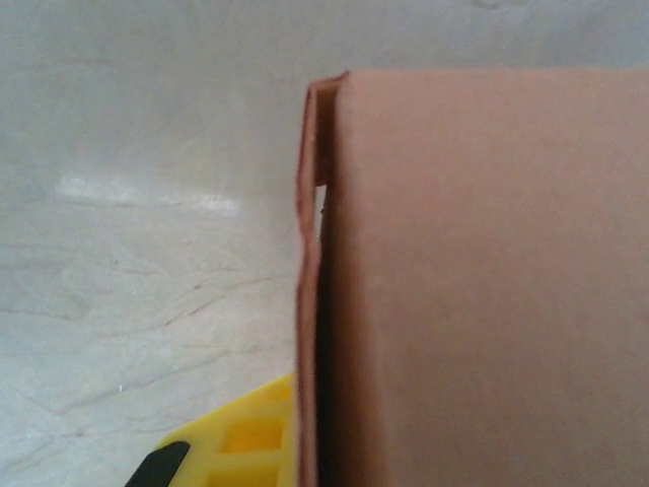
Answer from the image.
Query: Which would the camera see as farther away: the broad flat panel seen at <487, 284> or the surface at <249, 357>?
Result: The surface at <249, 357>
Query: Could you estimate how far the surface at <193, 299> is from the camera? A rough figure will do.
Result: 13 centimetres
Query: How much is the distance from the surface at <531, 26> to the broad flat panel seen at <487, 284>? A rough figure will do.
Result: 9 centimetres
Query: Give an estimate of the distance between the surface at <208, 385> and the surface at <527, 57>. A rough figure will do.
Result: 16 centimetres
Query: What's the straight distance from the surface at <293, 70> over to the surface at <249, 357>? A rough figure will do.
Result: 11 centimetres
